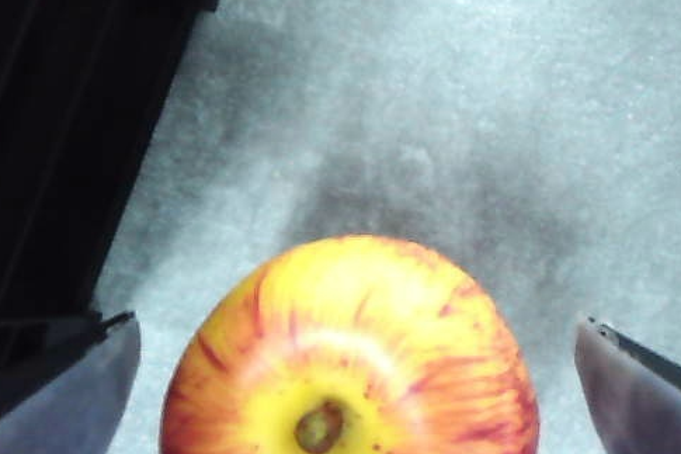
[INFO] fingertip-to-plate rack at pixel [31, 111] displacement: 70 millimeters to the left, then 43 millimeters up, then 15 millimeters forward
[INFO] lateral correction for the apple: 4 millimeters to the left
